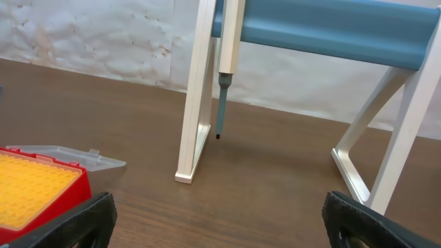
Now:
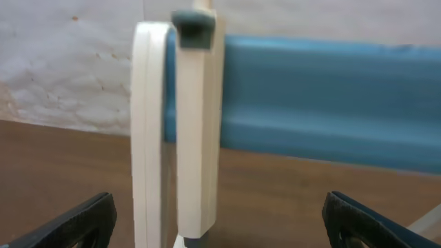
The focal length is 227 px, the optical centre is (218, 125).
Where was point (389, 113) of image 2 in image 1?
[322, 25]
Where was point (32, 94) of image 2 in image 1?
[71, 44]
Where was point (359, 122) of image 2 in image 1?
[308, 29]
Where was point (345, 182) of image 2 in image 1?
[312, 124]
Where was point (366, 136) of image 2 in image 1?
[311, 36]
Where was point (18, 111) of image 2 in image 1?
[55, 58]
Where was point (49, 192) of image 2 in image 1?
[95, 110]
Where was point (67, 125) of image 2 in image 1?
[97, 73]
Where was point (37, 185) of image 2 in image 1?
[84, 106]
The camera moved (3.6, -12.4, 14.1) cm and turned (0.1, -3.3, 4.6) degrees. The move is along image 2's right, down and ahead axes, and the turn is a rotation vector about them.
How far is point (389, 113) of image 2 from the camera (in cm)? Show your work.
In image 1: (322, 25)
Lens distortion: small
Corrected for the turn = (322, 25) rotated by (-0.1, 3.3, -4.6) degrees = (329, 14)
Parallax in y = 14 - 113 = -99 px
Pixels from centre = 14 - 125 = -111 px
Depth = (focal length * move down - pixels from centre * move ahead) / parallax = (227 * (-12.4) - (-111) * 14.1) / (-99) = (-2814.8 - (-1565.1)) / (-99) = -1249.7 / (-99) = 12.6 cm
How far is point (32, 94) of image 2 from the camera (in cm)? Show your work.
In image 1: (71, 44)
Lens distortion: small
Corrected for the turn = (71, 44) rotated by (-0.1, 3.3, -4.6) degrees = (83, 58)
Parallax in x = 83 - 32 = 51 px
Pixels from centre = 83 - 218 = -135 px
Depth = (focal length * move right - pixels from centre * move ahead) / parallax = (227 * 3.6 - (-135) * 14.1) / 51 = (817.2 - (-1903.5)) / 51 = 2720.7 / 51 = 53.3 cm
